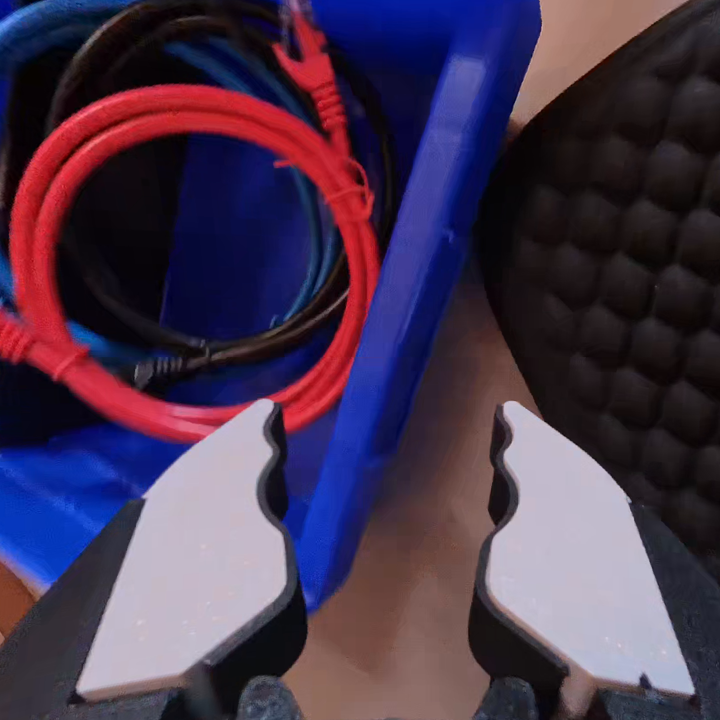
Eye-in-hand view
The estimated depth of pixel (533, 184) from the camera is 16.1 cm.
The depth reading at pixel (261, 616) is 6.4 cm.
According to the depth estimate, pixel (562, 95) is 16.2 cm from the camera.
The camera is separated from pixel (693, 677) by 5.3 cm.
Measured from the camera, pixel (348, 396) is 15.3 cm away.
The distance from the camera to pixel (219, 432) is 11.1 cm.
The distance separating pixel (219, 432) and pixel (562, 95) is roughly 14.8 cm.
